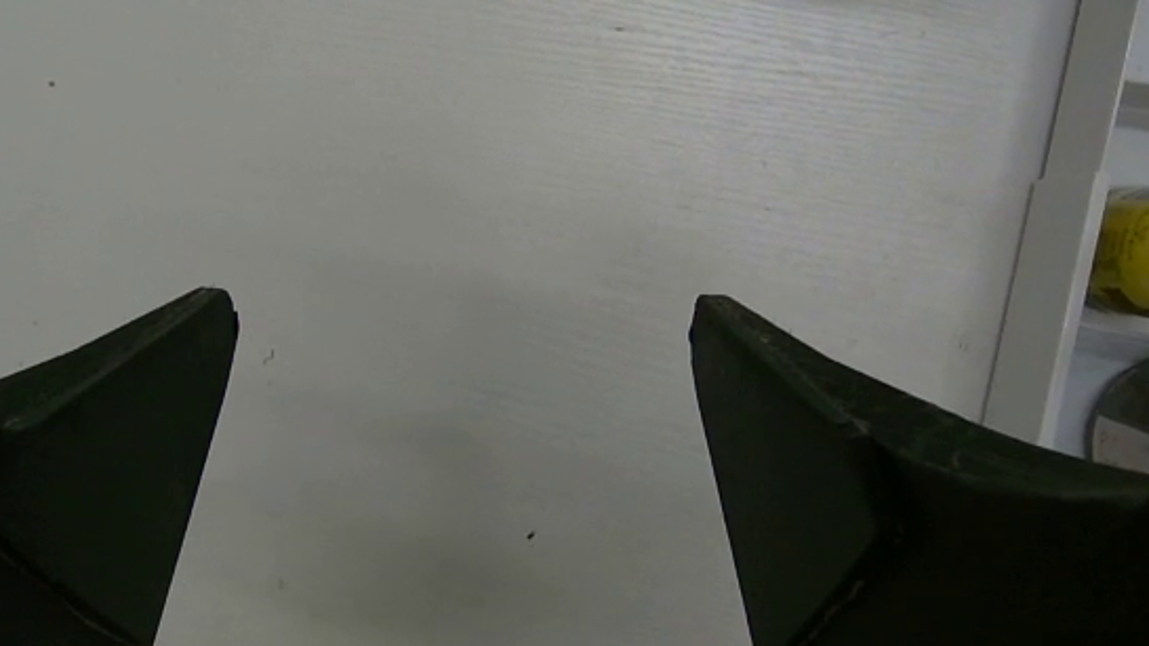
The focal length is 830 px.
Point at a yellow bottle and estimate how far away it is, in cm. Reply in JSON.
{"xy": [1131, 278], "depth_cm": 24.8}
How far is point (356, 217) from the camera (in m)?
0.334
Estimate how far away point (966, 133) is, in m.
0.298
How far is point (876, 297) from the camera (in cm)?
30.3
